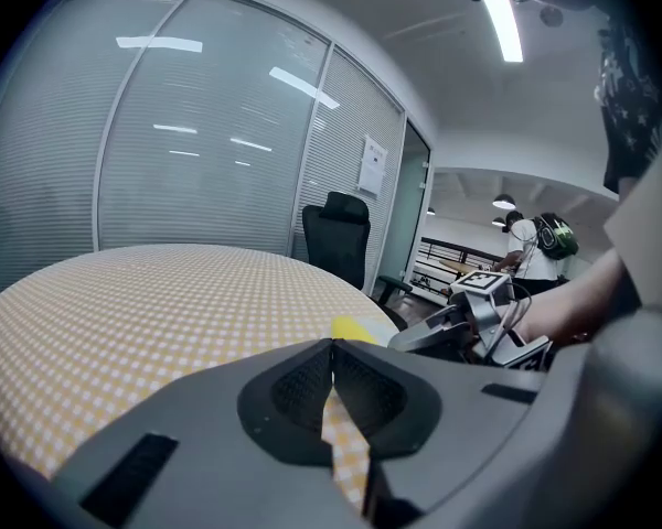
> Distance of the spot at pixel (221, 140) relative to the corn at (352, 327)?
96.6 cm
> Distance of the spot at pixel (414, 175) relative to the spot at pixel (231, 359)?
277.3 cm
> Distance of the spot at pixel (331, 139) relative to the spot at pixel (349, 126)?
22.5 cm
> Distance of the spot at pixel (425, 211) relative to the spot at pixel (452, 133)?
135.7 cm
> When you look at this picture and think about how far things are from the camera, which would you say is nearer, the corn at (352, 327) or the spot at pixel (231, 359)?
the spot at pixel (231, 359)
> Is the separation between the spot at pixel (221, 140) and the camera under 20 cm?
no
